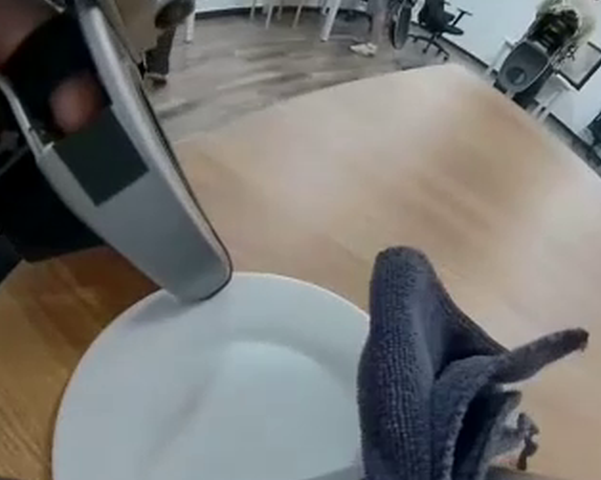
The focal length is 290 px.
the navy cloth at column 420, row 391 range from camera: 0.067 m
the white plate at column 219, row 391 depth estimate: 0.114 m
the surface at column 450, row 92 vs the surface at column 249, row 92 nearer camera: the surface at column 450, row 92
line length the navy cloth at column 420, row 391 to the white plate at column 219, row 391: 0.083 m
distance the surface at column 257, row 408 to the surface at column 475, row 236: 0.189 m
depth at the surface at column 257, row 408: 0.110 m
